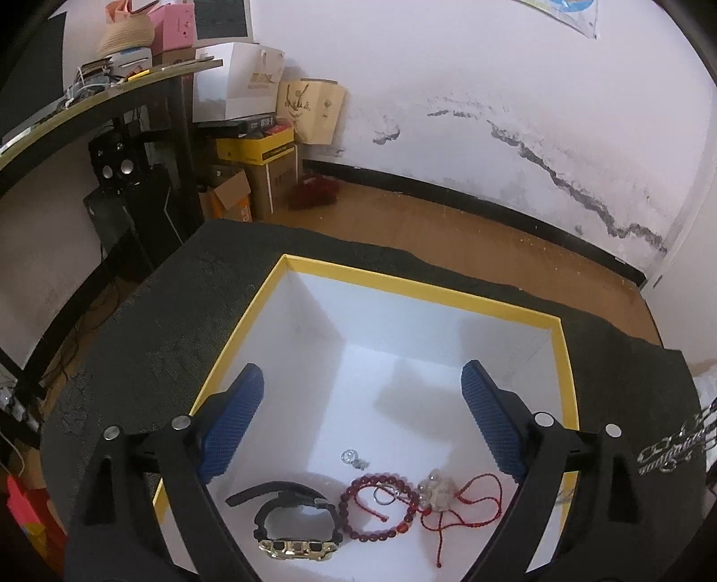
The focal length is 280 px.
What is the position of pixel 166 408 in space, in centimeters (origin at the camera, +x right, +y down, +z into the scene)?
(-19.2, 11.9, 20.7)

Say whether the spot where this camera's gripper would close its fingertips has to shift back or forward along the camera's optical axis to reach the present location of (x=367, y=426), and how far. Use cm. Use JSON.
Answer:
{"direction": "forward", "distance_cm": 9.5}

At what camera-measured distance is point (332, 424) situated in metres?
0.225

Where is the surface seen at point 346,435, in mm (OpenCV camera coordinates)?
(-11, 129, 219)

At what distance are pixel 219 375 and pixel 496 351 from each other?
9.22 inches

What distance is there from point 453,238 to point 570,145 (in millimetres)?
853

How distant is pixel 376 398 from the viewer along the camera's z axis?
24.6 cm

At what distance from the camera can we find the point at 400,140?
49.97 inches

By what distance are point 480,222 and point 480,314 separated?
1338 mm

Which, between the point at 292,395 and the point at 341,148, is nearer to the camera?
the point at 292,395

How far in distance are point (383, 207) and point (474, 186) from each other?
515 mm

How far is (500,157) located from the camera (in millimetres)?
1154

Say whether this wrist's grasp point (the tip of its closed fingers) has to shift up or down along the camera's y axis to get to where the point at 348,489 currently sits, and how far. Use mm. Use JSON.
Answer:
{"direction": "down", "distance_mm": 130}

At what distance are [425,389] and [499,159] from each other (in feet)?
4.450

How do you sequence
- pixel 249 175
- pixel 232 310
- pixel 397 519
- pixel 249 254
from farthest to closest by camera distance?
pixel 249 175 → pixel 249 254 → pixel 232 310 → pixel 397 519

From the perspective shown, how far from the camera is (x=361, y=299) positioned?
230mm

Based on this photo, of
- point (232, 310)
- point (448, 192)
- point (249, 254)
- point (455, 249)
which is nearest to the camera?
point (232, 310)

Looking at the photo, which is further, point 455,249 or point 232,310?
point 455,249

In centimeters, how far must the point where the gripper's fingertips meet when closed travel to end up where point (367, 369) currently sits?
14.3

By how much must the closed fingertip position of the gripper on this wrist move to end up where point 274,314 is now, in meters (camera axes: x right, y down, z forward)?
(-0.067, -0.015, 0.083)

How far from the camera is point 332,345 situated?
28.0 centimetres

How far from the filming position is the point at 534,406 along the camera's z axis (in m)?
0.189

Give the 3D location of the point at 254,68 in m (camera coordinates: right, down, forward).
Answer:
(-0.426, -0.900, 0.786)

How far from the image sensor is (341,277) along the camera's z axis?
0.217 meters

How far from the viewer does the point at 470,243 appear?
122.5 cm

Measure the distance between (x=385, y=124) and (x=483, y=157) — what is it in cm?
53.4

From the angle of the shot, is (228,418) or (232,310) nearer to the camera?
(228,418)
